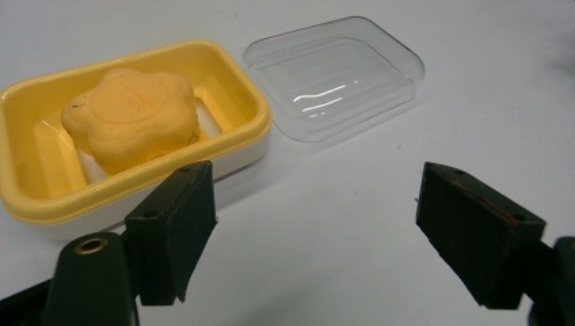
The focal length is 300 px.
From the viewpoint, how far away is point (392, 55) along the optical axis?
0.895 feet

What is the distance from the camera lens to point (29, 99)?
0.16 m

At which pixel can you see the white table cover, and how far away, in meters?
(379, 204), 0.179 meters

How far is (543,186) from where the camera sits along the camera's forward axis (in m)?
0.20

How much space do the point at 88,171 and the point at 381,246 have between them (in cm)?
16.8

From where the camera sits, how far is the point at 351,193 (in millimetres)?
181

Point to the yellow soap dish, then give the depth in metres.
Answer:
(224,82), 0.195 metres

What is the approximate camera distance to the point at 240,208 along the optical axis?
16.8 cm

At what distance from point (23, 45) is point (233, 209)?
0.22 metres

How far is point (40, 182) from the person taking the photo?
143 mm

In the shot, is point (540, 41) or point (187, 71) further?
point (540, 41)

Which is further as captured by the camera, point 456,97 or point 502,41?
point 502,41

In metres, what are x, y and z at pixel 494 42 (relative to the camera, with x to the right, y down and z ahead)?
(0.216, -0.126, 0.305)

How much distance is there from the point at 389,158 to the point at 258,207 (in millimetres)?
96

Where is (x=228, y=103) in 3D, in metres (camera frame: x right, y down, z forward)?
(-0.039, -0.039, 0.195)

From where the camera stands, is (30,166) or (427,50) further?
(427,50)

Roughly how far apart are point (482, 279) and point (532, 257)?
1.2cm

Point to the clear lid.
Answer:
(335, 75)

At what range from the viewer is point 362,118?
0.722ft

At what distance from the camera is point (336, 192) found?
18.1 centimetres
